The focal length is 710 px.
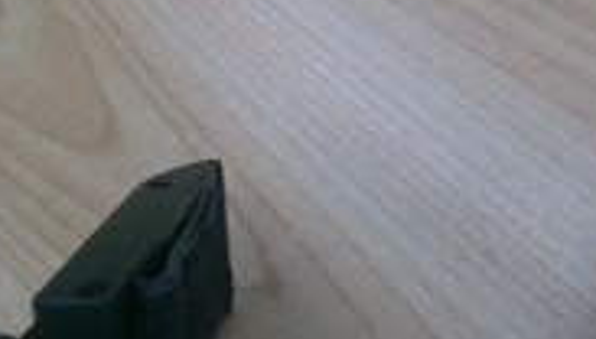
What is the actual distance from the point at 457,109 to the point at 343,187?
0.025 meters

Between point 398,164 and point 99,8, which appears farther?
point 99,8

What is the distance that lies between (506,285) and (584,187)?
0.073 ft

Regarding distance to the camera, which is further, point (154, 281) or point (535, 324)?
point (535, 324)

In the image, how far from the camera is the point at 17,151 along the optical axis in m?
0.125

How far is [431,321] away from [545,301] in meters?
0.018

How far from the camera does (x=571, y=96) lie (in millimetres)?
123

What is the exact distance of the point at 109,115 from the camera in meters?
0.127

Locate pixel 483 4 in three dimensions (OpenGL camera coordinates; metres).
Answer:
(0.036, 0.032, -0.134)

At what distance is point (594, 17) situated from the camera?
5.13 inches

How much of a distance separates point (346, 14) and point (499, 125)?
37mm

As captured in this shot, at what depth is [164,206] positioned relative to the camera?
0.082 meters

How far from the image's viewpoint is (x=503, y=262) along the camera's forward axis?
0.110m

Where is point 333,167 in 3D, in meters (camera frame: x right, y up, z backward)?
(0.006, 0.000, -0.120)

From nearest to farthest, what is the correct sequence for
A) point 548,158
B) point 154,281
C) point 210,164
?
point 154,281 → point 210,164 → point 548,158

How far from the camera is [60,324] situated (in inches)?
2.59

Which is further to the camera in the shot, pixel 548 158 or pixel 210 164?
pixel 548 158

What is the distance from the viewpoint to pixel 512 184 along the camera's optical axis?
4.56 inches

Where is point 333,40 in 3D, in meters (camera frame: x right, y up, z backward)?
(0.007, 0.024, -0.131)

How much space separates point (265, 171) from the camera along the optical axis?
0.119 meters

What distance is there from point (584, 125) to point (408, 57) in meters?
0.034

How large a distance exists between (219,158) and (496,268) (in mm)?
50

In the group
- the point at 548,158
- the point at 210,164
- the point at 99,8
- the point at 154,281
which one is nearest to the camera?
the point at 154,281
